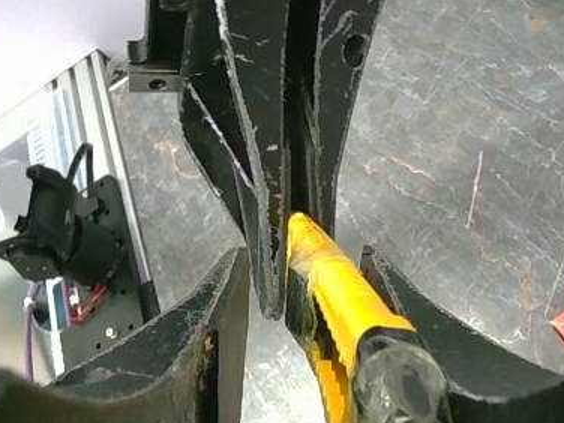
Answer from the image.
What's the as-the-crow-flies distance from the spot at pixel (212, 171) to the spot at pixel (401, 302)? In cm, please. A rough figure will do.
Roughly 11 centimeters.
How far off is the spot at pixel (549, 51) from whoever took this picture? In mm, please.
Around 489 millimeters.
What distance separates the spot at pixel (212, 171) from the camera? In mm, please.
Approximately 204 millimeters.
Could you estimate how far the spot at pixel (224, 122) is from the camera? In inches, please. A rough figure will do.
7 inches or so.
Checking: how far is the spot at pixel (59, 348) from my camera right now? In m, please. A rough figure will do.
Its depth is about 0.62 meters.
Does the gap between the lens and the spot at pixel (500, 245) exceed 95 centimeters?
No.
